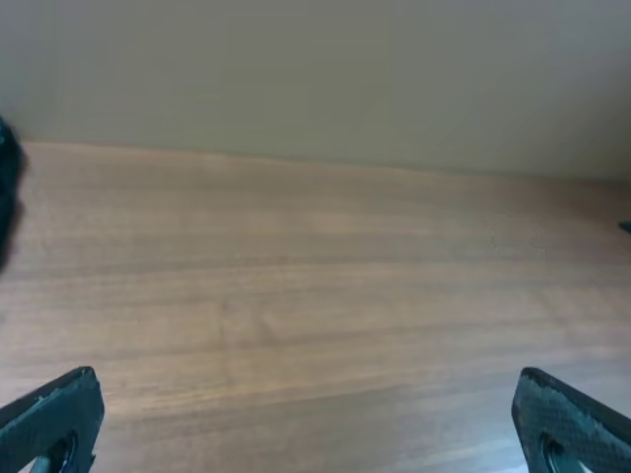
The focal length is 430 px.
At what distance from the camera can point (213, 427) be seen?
28.9cm

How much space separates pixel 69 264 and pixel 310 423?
0.816ft

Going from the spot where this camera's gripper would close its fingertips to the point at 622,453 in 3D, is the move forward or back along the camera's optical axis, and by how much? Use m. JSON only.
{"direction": "back", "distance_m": 0.031}

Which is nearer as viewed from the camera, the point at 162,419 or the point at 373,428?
the point at 162,419

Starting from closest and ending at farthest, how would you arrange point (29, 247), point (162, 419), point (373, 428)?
point (162, 419) < point (373, 428) < point (29, 247)

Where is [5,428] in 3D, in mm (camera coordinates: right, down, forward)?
(-49, 30, 66)

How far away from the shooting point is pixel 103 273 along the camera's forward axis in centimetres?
37.3

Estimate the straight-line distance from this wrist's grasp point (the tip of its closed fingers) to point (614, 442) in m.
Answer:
0.057

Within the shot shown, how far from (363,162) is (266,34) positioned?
25.2cm

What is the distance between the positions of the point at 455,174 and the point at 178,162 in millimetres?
453

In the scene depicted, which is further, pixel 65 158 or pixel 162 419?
pixel 65 158

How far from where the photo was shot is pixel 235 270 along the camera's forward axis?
1.369 feet

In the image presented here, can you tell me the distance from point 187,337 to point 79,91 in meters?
0.334

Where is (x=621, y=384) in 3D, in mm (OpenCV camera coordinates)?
(301, 146, 419)

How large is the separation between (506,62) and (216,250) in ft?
1.626

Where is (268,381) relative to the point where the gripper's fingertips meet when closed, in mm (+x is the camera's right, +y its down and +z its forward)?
(-34, 78, 233)

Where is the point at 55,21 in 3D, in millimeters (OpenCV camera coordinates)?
(-268, -222, 434)

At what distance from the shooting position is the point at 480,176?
74.2 centimetres

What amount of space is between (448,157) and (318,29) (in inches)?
12.71

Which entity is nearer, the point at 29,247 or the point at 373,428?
the point at 373,428

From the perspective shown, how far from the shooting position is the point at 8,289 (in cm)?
33.5

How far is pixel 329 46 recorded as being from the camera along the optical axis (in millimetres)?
528

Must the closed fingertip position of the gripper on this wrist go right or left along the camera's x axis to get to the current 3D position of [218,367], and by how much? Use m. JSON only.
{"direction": "left", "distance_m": 0.073}

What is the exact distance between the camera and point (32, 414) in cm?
7.2

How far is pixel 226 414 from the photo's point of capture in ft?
0.981

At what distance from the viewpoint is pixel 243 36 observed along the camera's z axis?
1.615 ft

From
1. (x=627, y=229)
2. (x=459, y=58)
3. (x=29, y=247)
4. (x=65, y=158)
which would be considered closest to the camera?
(x=29, y=247)
